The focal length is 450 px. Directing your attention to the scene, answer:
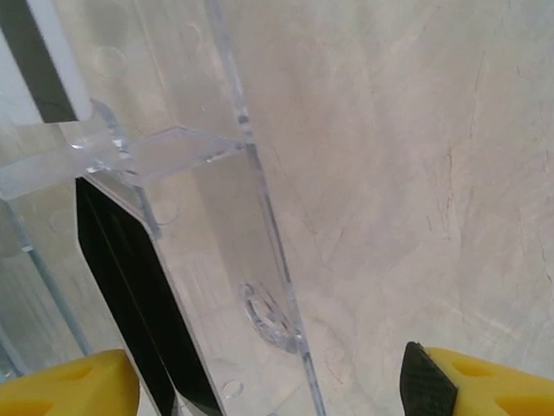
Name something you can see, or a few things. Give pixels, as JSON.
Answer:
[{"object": "dark card", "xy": [135, 294]}]

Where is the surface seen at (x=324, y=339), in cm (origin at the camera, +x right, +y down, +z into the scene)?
(2.5, 7.0, 23.9)

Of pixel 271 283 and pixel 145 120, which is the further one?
pixel 271 283

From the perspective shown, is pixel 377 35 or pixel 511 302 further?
pixel 511 302

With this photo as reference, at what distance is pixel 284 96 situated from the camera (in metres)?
0.186

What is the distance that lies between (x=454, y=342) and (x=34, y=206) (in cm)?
25.7

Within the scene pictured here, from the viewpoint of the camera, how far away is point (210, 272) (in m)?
0.197

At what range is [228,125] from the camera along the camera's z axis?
7.08 inches

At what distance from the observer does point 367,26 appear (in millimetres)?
193

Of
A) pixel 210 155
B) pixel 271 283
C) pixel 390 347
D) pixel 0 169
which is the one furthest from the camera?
pixel 390 347

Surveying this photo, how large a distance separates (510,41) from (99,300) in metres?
0.235

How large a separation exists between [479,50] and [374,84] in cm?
6.5

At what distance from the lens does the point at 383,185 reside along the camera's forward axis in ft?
0.734

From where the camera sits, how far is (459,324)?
0.286 meters

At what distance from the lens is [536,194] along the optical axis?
279 millimetres

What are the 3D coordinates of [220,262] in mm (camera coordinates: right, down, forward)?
(-25, 24, 198)

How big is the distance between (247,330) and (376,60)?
0.458ft

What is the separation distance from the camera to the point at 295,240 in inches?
8.32
